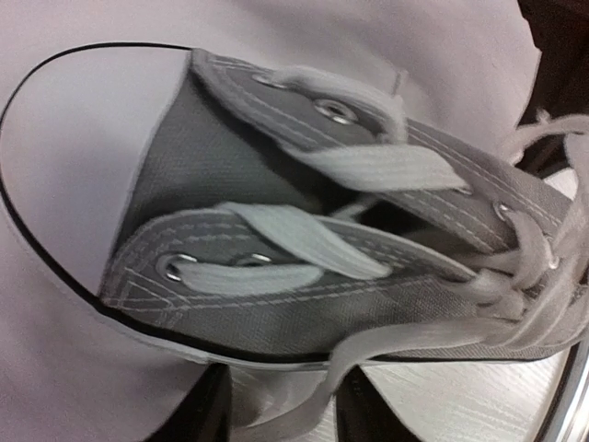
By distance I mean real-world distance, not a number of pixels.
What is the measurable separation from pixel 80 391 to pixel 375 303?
10.5cm

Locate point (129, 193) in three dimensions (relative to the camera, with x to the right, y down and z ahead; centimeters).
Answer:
(-5.6, -0.8, 10.2)

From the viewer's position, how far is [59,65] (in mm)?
105

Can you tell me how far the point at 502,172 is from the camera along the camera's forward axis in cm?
6.8

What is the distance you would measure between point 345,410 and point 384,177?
6.5 cm

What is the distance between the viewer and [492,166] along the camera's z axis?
68 mm

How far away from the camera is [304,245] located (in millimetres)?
71

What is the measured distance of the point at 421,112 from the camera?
140 millimetres

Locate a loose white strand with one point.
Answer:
(330, 389)

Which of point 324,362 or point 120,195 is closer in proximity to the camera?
point 324,362

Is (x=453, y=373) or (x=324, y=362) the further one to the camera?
(x=453, y=373)

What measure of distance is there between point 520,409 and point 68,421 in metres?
0.220

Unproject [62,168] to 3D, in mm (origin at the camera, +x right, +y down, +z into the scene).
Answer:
(-86, -18, 98)

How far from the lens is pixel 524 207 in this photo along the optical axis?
66mm

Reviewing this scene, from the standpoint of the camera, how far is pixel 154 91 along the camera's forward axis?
112 mm

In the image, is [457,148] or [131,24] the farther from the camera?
[131,24]

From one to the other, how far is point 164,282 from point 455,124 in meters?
0.153

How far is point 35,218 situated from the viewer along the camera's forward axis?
92 millimetres
